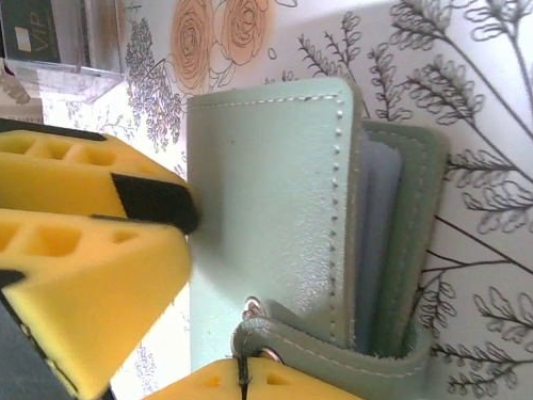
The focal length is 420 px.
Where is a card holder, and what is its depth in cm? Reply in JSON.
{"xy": [276, 160], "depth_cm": 8.7}
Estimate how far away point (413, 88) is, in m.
0.086
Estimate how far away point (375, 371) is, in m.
0.076
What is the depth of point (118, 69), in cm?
25.5
